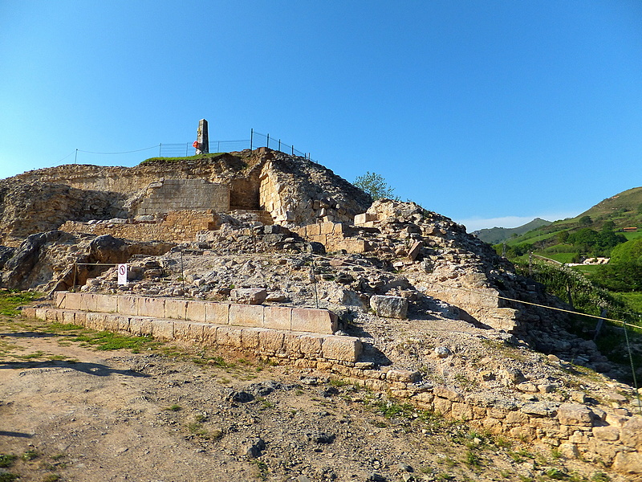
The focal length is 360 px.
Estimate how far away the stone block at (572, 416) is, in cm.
376.0
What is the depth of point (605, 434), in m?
3.594
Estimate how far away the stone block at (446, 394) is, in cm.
444.5
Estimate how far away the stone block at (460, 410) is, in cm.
430.1
